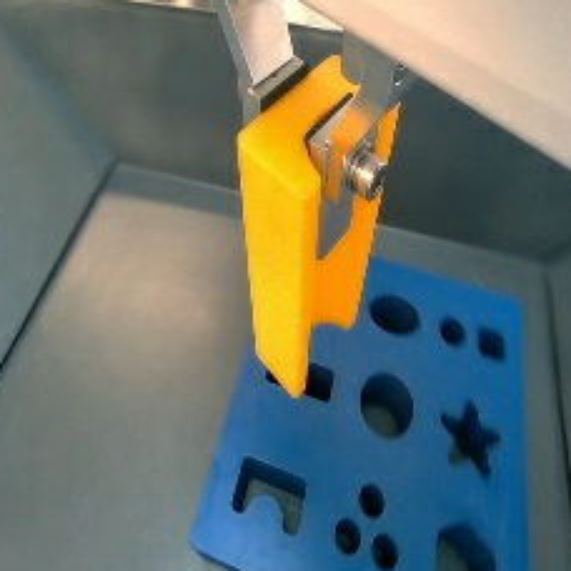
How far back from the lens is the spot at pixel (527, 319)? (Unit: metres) Roughly 0.404 m.
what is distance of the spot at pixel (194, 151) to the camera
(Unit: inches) Roughly 18.5 in.
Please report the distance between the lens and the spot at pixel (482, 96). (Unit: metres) Roughly 0.068 m.
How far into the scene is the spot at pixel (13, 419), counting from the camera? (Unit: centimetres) Roughly 36.2 cm.
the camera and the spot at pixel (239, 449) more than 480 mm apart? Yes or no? No.
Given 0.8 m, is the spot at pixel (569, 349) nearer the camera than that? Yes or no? Yes.
